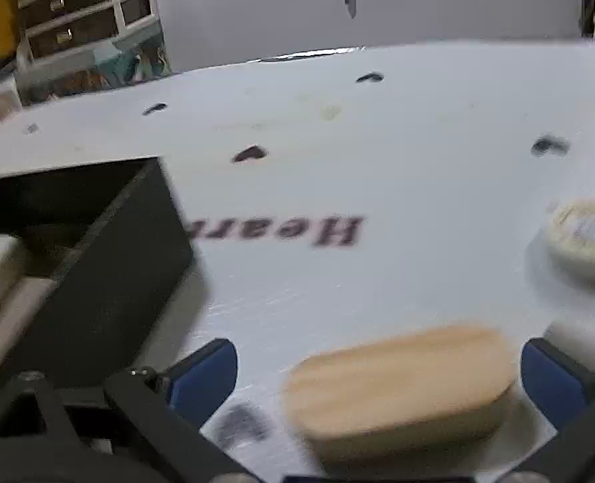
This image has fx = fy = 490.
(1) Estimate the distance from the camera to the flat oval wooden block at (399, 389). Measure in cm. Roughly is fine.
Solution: I'd say 15 centimetres.
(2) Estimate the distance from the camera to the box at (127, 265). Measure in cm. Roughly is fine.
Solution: I'd say 24 centimetres.
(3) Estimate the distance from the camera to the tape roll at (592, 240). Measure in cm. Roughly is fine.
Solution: I'd say 21 centimetres.
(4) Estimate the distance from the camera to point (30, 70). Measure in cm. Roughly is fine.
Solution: I'd say 114 centimetres.
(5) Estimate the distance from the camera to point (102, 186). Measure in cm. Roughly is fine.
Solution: I'd say 29 centimetres.
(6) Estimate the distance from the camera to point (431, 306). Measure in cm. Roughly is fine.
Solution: I'd say 23 centimetres.
